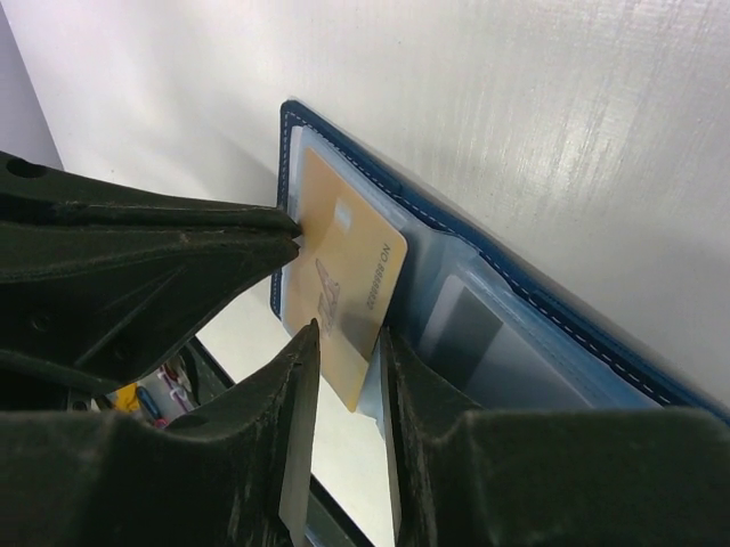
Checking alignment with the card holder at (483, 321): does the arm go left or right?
Right

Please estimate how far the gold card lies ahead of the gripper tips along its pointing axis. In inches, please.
Approximately 0.6 inches

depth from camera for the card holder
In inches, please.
Approximately 4.2 inches

